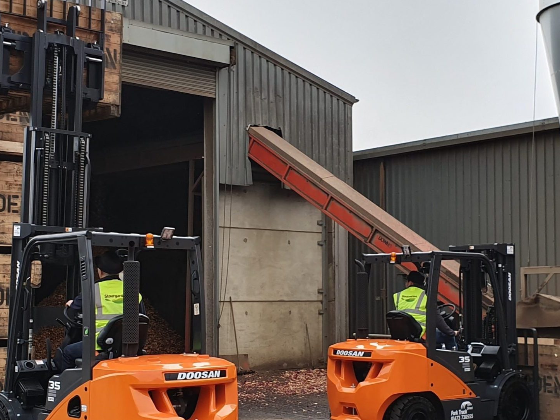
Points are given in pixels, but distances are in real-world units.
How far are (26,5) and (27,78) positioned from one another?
2.74ft

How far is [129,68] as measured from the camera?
1566cm

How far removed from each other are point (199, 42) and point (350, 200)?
13.7 ft

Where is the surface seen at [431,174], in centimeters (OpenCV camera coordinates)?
(319, -76, 1875)

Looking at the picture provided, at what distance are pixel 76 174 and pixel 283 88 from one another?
1028 centimetres

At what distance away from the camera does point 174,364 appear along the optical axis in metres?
6.75

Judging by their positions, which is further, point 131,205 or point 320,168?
point 131,205

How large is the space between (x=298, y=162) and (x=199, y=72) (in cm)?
255

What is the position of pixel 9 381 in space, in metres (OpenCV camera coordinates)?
(-2.39, 1.51, 7.70)

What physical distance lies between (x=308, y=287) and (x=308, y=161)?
119 inches

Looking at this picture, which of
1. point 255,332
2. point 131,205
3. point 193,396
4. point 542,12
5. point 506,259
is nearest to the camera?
point 193,396

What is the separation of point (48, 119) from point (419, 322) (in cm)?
509

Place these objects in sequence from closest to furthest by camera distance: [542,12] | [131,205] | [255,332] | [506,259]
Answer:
[506,259]
[542,12]
[255,332]
[131,205]

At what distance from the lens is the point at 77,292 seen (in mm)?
8983

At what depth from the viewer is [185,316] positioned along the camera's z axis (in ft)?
63.5

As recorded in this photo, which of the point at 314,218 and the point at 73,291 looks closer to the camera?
the point at 73,291

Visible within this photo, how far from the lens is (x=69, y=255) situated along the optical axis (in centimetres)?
788

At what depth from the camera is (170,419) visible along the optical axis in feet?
21.3

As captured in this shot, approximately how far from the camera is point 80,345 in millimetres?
7221

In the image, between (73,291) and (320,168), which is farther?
(320,168)

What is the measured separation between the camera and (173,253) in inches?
808

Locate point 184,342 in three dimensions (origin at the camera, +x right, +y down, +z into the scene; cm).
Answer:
(-205, 284, 1886)

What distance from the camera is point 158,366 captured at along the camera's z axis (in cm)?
665
